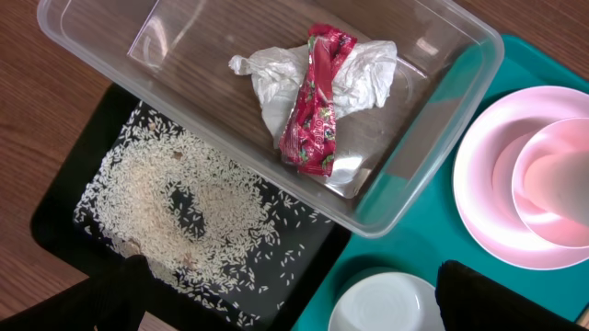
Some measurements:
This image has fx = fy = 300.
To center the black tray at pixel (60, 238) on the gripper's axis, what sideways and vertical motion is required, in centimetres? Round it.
25 left / 13 down

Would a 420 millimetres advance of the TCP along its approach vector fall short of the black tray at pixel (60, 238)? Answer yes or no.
no

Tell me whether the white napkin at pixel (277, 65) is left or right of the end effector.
left

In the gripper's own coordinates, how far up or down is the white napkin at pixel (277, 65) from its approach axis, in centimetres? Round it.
4 up

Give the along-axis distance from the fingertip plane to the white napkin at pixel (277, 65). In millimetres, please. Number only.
202

